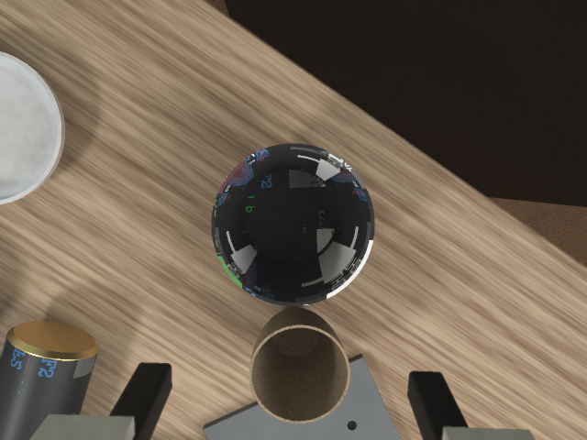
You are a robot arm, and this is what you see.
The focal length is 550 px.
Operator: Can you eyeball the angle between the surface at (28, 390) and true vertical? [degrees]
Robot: 86
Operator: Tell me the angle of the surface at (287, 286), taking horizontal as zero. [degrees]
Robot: 81
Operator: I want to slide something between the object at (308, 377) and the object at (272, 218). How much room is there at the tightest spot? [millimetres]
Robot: 12
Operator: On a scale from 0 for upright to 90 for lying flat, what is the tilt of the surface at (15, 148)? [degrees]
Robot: 90
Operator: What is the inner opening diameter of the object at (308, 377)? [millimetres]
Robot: 71
